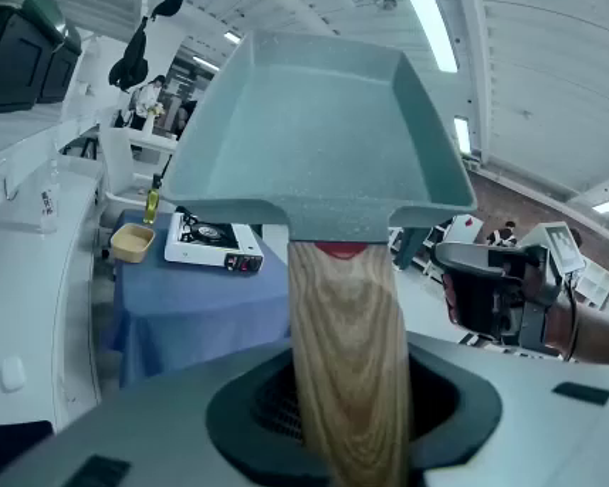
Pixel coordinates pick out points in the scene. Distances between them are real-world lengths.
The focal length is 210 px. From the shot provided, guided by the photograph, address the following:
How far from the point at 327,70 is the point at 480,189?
488.6cm

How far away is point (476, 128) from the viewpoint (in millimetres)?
2448

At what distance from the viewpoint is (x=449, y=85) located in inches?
77.26

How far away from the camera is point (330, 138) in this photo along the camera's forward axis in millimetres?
144

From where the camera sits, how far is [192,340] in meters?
0.604

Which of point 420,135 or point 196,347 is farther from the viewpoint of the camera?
point 196,347

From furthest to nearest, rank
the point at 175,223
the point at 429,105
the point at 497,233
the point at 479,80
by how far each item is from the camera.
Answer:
the point at 497,233
the point at 479,80
the point at 175,223
the point at 429,105

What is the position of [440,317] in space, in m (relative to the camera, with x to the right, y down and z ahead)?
(1.920, 1.126, 2.654)

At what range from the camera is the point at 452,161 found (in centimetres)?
11.2

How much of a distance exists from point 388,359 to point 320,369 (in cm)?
2.3

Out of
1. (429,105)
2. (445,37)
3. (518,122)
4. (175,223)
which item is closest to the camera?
(429,105)

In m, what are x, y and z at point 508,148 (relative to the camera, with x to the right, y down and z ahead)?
(3.359, -1.545, 2.349)

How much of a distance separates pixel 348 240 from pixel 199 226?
851mm

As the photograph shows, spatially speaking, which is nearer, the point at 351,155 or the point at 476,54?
the point at 351,155

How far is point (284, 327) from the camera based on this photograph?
84.5 cm

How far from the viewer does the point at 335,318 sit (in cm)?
7.2

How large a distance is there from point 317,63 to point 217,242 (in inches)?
28.17

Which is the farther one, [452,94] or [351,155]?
[452,94]

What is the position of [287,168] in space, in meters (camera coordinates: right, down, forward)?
(-0.012, -0.050, 0.139)

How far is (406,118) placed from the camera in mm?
144

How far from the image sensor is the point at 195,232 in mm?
771

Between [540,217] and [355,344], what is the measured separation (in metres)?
5.105

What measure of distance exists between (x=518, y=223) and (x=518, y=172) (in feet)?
3.378
